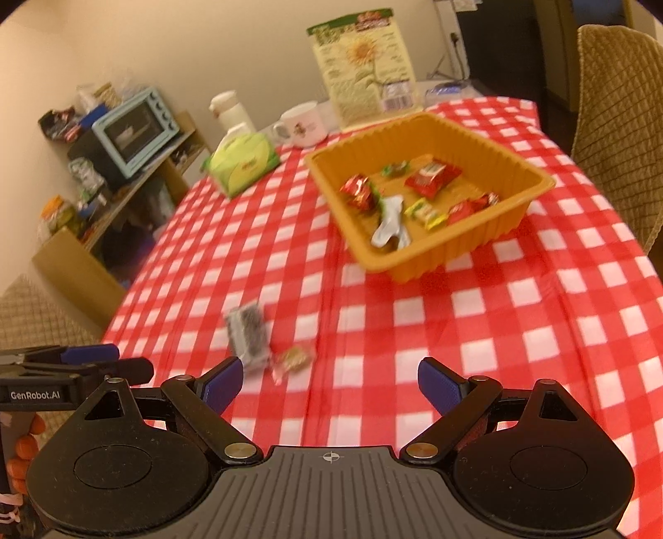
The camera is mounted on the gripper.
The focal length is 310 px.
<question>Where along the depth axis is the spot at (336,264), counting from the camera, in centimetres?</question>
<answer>35.4 centimetres, roughly.</answer>
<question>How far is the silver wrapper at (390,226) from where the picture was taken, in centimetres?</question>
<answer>It's 32.5 centimetres away.</answer>
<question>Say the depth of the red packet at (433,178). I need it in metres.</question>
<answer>0.357 metres.</answer>
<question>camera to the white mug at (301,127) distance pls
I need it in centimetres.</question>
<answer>58.2 centimetres or so.</answer>
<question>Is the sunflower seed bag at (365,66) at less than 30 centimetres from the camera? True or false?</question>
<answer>false</answer>
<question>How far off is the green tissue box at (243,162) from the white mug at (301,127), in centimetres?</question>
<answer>It comes to 14.2 centimetres.</answer>
